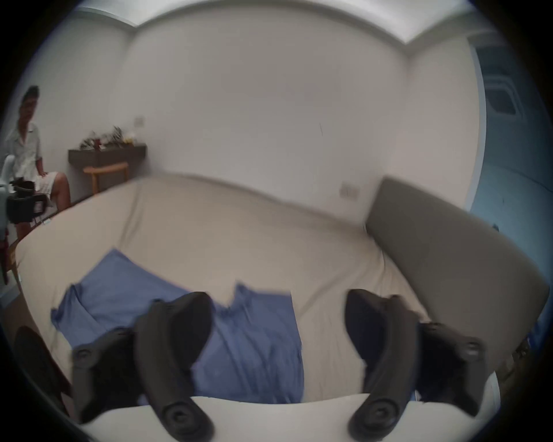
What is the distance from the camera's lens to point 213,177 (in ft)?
4.392

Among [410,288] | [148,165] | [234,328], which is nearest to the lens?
[234,328]

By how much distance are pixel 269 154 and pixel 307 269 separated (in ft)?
3.143

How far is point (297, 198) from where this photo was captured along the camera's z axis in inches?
54.20

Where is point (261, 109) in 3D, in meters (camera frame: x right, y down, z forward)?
(-0.119, -0.879, 1.086)

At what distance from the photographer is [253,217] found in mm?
963

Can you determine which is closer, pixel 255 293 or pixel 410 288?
pixel 255 293

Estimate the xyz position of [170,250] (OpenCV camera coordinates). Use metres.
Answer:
(-0.388, 0.107, 0.519)

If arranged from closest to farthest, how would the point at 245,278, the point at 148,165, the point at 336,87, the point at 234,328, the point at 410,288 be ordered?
the point at 234,328 < the point at 245,278 < the point at 410,288 < the point at 336,87 < the point at 148,165

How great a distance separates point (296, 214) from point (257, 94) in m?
1.003

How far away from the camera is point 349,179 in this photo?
4.189 ft

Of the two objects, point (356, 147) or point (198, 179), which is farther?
point (198, 179)

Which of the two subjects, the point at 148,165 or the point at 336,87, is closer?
the point at 336,87

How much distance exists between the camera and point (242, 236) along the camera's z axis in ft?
2.449

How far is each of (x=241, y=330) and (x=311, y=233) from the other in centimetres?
71.4

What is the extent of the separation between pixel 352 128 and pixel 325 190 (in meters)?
0.573

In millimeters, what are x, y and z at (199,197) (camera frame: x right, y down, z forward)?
(-513, -162, 1007)

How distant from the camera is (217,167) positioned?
1298 millimetres

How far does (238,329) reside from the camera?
349 millimetres

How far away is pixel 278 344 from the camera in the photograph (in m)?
0.339

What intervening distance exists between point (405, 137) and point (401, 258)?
0.987 meters

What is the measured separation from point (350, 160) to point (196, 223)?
47.88 inches

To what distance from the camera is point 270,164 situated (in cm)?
127.1
